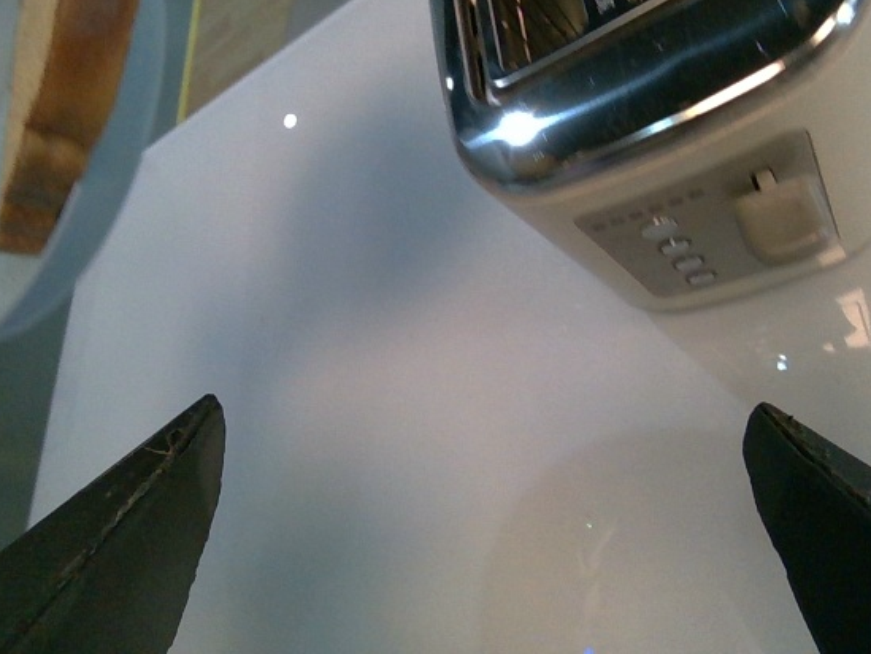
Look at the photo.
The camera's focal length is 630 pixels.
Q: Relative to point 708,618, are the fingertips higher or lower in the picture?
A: In the picture, the fingertips appear higher than point 708,618.
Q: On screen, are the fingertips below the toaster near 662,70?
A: Yes.
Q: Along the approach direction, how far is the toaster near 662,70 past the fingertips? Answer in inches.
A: Approximately 5.5in.
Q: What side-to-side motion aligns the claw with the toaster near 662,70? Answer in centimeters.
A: Roughly 6.7cm to the right for the toaster near 662,70.
